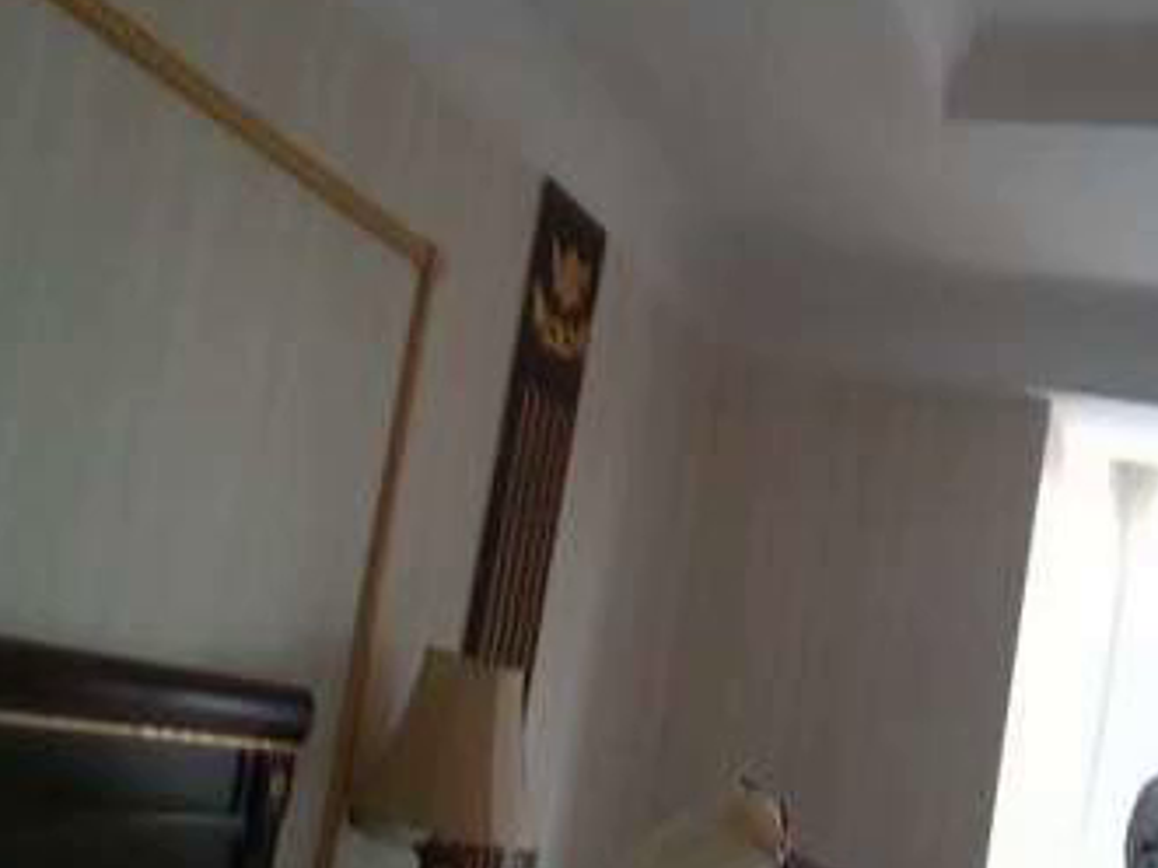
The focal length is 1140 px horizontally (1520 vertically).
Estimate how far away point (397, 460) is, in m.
2.619
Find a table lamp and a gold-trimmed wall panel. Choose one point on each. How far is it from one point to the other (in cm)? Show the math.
Table lamp: at (446, 764), depth: about 247.6 cm
Gold-trimmed wall panel: at (271, 477), depth: about 230.6 cm
Gap in the image plane: about 56.1 cm
Depth gap = 247.6 - 230.6 = 17.0 cm
Straight-line distance = sqrt(gap in the image plane^2 + depth gap^2) = sqrt(56.1^2 + 17.0^2) = 58.6 cm
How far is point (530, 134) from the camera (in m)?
2.984
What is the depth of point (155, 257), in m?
2.015
